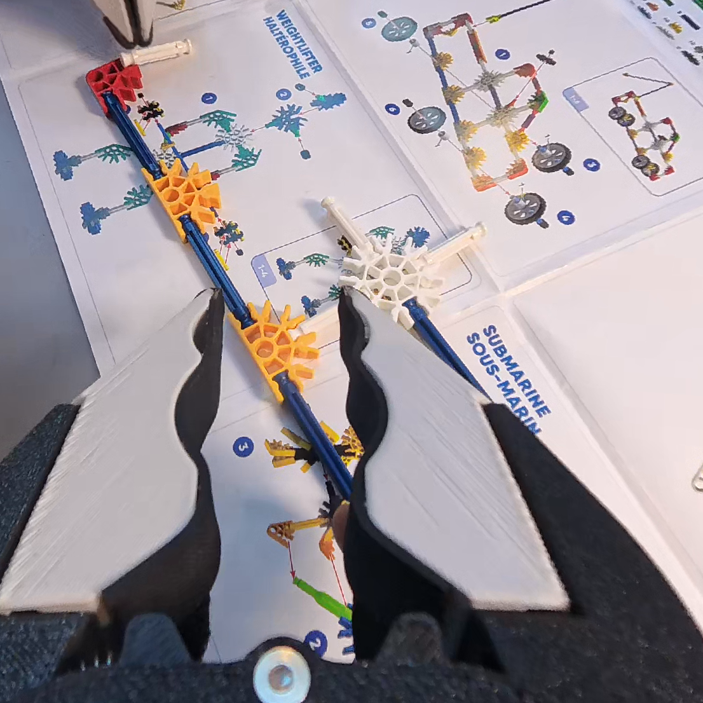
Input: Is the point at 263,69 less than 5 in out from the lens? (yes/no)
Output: No.
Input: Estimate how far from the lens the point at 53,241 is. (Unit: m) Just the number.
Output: 0.187
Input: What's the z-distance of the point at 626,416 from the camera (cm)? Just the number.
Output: 18.9
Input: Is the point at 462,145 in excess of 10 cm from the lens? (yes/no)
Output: Yes.
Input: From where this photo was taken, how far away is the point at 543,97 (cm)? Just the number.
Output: 24.3
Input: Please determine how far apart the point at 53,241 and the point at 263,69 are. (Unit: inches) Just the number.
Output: 4.9
